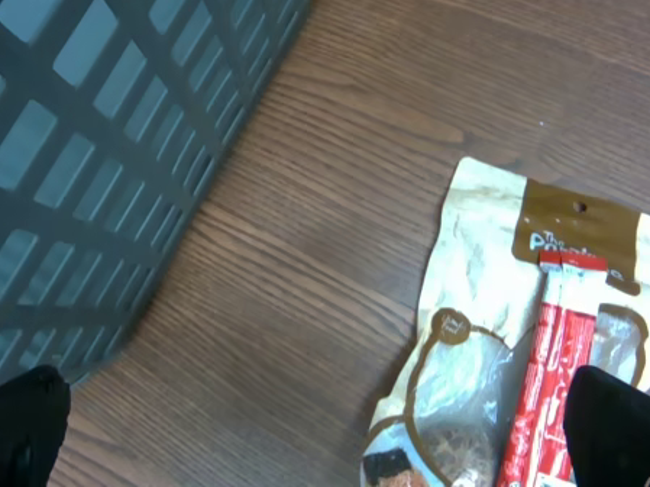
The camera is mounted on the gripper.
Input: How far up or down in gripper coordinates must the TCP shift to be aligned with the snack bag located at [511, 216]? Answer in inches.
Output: Down 1.9 inches.
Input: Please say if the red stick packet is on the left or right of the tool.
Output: Right.
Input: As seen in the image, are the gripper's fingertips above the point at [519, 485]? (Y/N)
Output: Y.
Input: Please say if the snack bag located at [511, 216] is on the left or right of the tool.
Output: Right.
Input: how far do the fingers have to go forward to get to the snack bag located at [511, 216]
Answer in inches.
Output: ~7.6 inches.
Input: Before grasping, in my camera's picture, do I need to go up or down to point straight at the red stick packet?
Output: Down.
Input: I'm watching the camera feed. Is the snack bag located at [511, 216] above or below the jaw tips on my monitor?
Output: Above.
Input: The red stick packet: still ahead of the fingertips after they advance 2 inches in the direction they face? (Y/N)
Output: Y.
